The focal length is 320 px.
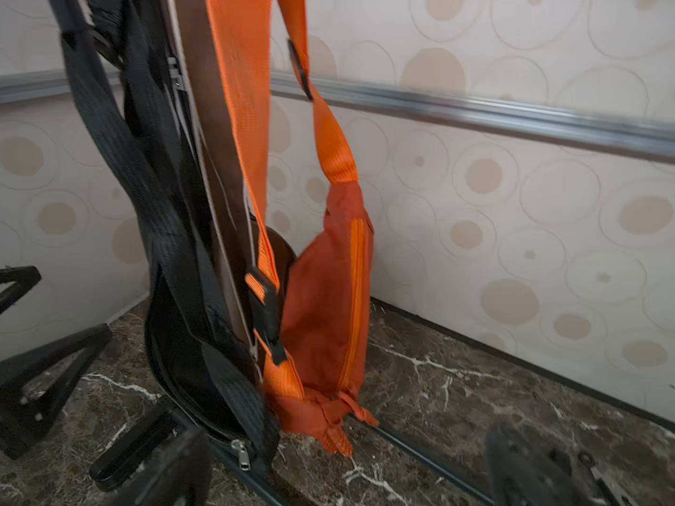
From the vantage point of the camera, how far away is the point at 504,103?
44.7 centimetres

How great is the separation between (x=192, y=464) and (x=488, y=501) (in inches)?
20.34

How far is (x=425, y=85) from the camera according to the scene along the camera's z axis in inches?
19.60

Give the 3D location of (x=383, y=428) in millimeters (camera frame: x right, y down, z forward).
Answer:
(78, 274, 519)

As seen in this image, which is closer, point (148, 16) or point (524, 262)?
point (148, 16)

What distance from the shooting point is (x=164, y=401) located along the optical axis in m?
0.518

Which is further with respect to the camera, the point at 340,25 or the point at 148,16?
the point at 340,25

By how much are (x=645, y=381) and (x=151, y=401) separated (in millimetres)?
882

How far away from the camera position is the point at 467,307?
26.28 inches

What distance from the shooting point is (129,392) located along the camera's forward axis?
0.568 meters

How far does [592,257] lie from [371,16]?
50.0 cm

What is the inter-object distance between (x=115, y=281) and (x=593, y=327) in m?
0.987

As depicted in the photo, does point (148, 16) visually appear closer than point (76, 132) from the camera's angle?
Yes

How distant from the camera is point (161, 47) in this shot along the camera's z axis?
0.704 ft

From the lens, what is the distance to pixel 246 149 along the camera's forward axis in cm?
19.2

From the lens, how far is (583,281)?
0.522 metres

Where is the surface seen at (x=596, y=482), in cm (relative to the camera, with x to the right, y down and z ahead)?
(39.1, 32.3, 45.5)
